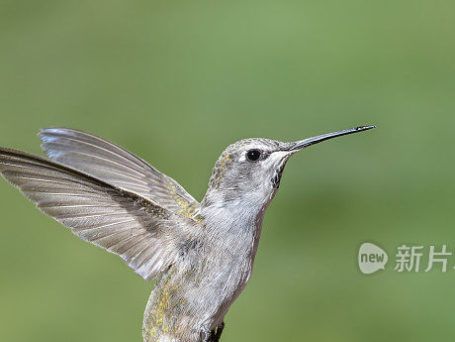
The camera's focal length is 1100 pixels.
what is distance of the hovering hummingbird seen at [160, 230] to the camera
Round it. Depth: 8 in.
